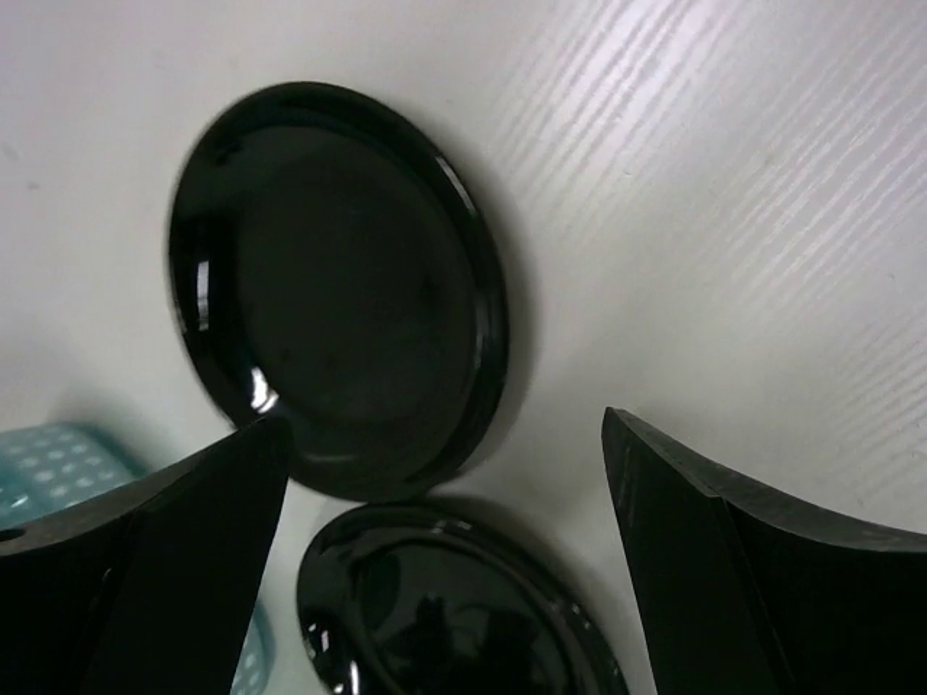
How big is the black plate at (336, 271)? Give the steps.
Actual size: about 15.0 cm
Opposite edges: (232, 107), (444, 478)
Size in the image = sqrt((444 - 232)^2 + (478 - 107)^2) = 427 px
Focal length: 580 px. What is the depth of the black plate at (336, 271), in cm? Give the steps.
Distance = focal length * actual size / size in the image = 580 * 15.0 / 427 = 20.4 cm
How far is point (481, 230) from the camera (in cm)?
17.2
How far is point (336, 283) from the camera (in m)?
0.209
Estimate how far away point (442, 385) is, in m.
0.195
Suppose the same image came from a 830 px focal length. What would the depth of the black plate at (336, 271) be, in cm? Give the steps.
Distance = focal length * actual size / size in the image = 830 * 15.0 / 427 = 29.2 cm
